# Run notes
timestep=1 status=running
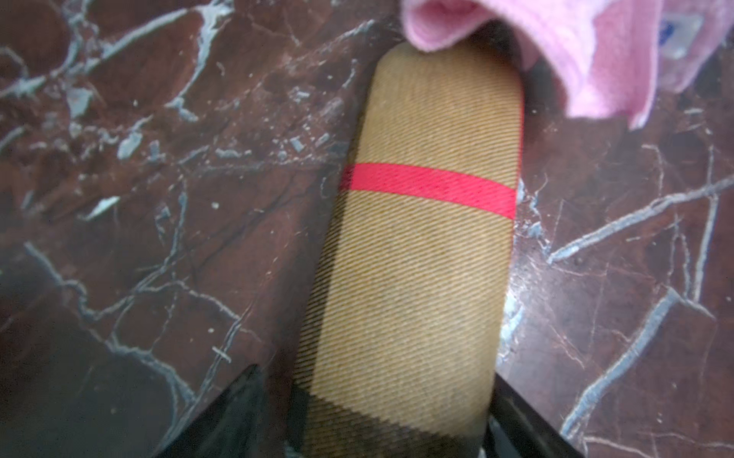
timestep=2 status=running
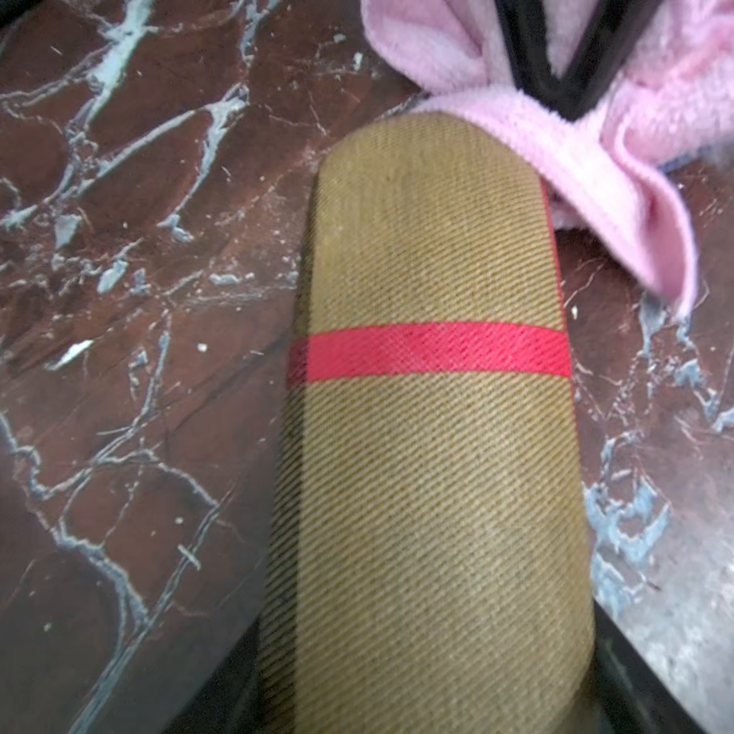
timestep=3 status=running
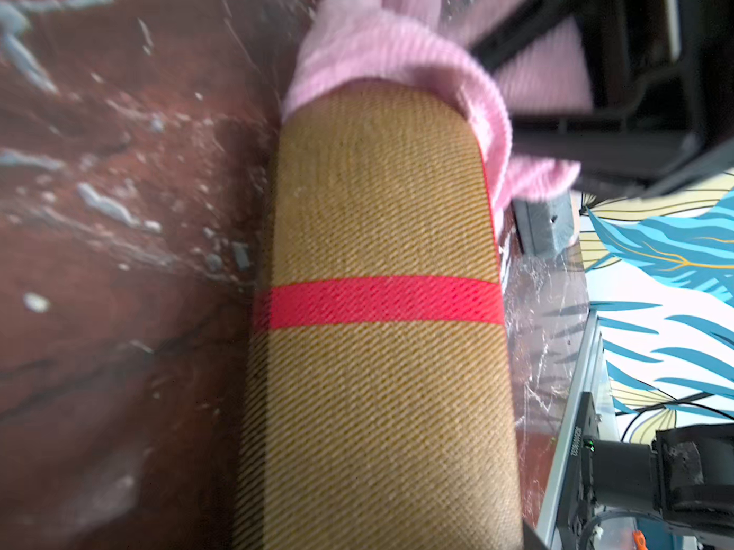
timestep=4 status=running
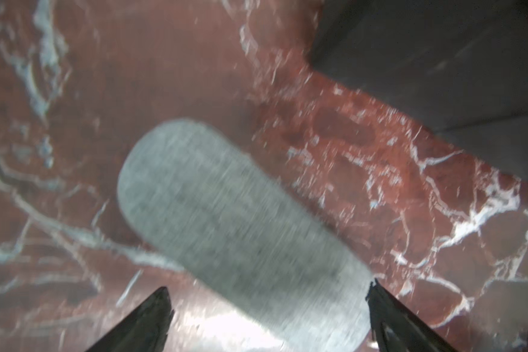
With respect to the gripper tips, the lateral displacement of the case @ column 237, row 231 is 2.0 cm left.
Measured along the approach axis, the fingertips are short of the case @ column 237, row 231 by 4.0 cm.
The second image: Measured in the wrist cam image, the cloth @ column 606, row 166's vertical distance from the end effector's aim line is 8.3 cm up.
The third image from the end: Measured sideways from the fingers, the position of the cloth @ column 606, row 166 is 4.6 cm right.
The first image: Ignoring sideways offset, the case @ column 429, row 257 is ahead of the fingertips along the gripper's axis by 0.5 cm.
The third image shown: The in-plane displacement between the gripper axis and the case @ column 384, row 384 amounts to 0.1 cm right and 4.3 cm up.
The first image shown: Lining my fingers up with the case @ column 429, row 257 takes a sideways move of 2.0 cm right.
